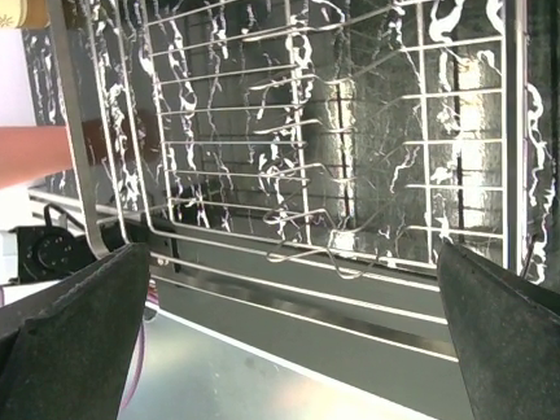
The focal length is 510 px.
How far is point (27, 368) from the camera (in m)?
0.082
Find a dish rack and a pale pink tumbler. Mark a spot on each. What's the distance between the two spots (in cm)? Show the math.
Dish rack: pixel (314, 27), depth ≈ 40.8 cm
Pale pink tumbler: pixel (3, 157), depth ≈ 61.6 cm
Difference across the image ≈ 38.5 cm
Depth difference = 61.6 - 40.8 = 20.8 cm
Straight-line distance = √(difference across the image² + depth difference²) = √(38.5² + 20.8²) = 43.8 cm
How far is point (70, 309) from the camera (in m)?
0.097
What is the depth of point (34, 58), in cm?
74.0
